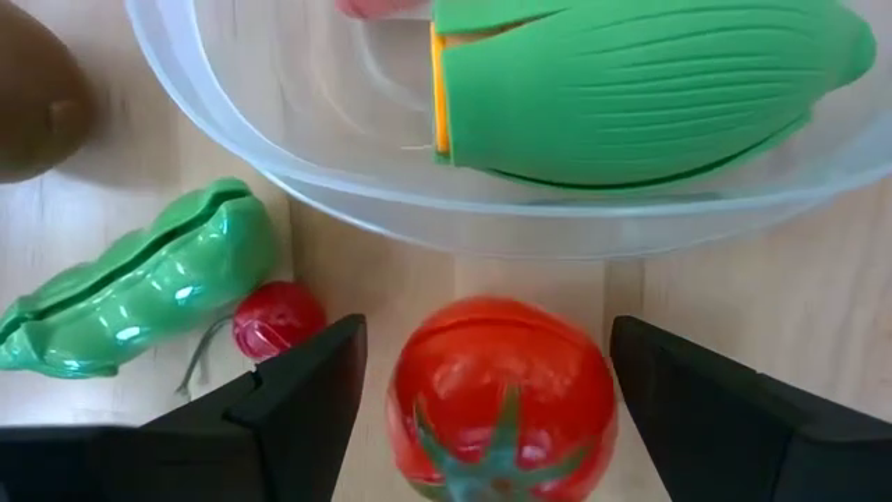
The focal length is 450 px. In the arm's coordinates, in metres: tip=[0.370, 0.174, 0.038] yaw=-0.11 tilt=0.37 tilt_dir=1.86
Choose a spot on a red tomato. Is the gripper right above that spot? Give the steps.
Red tomato: at (502, 398)
Going straight down, the gripper lands at: (491, 334)
Gap right in the image ≈ 0.003 m
Gap up in the image ≈ -0.010 m
Image right, in the arm's axes = (cos(yaw), sin(yaw)) = (cos(-0.11), sin(-0.11)) = (0.994, -0.110)
Image up, in the arm's axes = (-sin(yaw), cos(yaw)) = (0.110, 0.994)
Move = gap right × image right + gap up × image up = 0.003 × (0.994, -0.110) + (-0.010) × (0.110, 0.994) = (0.002, -0.010) m
New position = tip + move = (0.370, 0.174) + (0.002, -0.010) = (0.372, 0.164) m
Length of the move = √(0.002² + (-0.010)²) = 0.010 m
Lined up (within 0.02 m)? 0.010 < 0.02, so yes
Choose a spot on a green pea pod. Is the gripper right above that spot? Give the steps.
Green pea pod: at (140, 292)
Going straight down, the gripper lands at: (491, 334)
Gap right in the image ≈ -0.092 m
Gap up in the image ≈ 0.010 m
Image right, in the arm's axes = (cos(yaw), sin(yaw)) = (cos(-0.11), sin(-0.11)) = (0.994, -0.110)
Image up, in the arm's axes = (-sin(yaw), cos(yaw)) = (0.110, 0.994)
Move = gap right × image right + gap up × image up = -0.092 × (0.994, -0.110) + 0.010 × (0.110, 0.994) = (-0.090, 0.020) m
New position = tip + move = (0.370, 0.174) + (-0.090, 0.020) = (0.280, 0.194) m
Length of the move = √((-0.090)² + 0.020²) = 0.092 m
Lined up (within 0.02 m)? 0.092 ≥ 0.02, so no
